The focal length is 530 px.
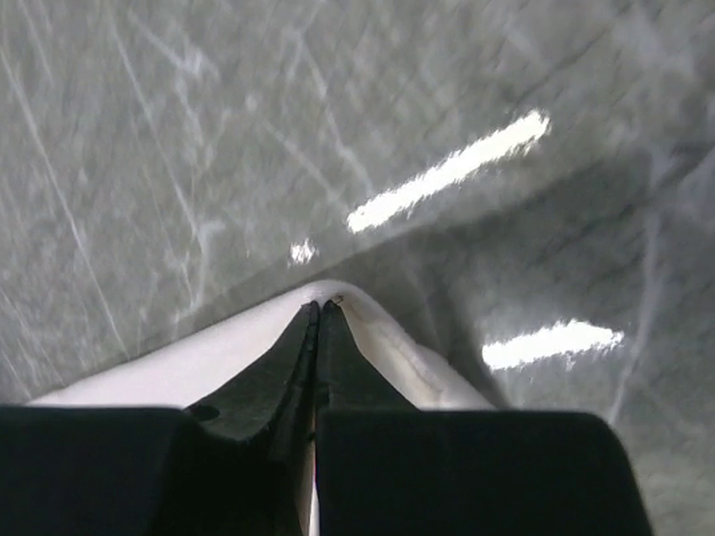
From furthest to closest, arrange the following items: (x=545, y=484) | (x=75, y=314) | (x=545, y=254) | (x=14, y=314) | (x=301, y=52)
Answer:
(x=14, y=314), (x=75, y=314), (x=301, y=52), (x=545, y=254), (x=545, y=484)

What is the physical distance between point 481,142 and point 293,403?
87 mm

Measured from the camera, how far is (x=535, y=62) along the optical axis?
121 mm

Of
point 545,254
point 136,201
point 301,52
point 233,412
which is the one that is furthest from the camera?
point 136,201

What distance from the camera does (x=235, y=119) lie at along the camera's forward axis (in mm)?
186

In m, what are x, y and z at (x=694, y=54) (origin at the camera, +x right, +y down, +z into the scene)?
(0.067, -0.043, 0.104)

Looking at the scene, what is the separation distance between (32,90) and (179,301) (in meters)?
0.140

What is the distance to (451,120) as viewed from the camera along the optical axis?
0.139 meters

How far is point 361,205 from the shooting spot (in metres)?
0.167

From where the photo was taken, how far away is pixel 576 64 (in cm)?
11.7

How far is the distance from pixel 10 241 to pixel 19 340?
115mm

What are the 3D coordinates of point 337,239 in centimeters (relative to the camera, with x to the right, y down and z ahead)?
(-0.7, -1.0, 17.9)

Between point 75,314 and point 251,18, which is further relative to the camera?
point 75,314

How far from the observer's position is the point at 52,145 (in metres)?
0.276

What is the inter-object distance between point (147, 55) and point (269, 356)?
0.158m

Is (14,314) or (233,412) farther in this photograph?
(14,314)

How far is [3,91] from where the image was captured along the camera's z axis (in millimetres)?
288

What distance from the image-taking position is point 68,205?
0.291 meters

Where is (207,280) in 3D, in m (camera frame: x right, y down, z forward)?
(-0.067, 0.005, 0.234)

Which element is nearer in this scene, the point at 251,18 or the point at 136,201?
the point at 251,18

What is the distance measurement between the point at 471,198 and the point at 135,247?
7.35 inches

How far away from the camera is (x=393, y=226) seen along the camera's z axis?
0.163 metres

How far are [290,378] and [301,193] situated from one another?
101 millimetres
